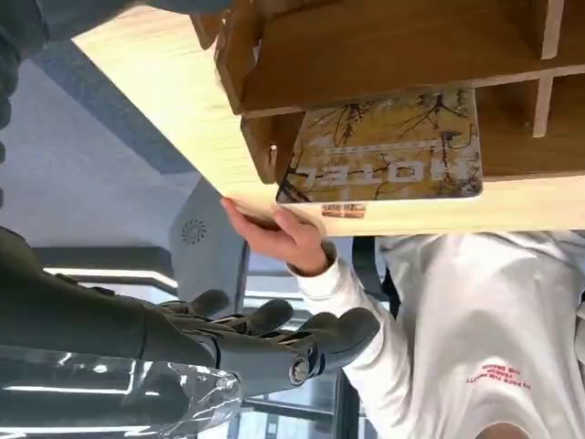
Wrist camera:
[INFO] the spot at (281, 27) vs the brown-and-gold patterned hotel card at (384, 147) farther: the spot at (281, 27)
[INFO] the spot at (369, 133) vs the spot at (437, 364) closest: the spot at (369, 133)
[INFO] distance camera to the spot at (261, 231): 532mm
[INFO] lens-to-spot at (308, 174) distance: 118mm
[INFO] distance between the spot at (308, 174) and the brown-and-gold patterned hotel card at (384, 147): 23mm
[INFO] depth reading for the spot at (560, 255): 795mm
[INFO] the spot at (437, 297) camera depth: 833mm
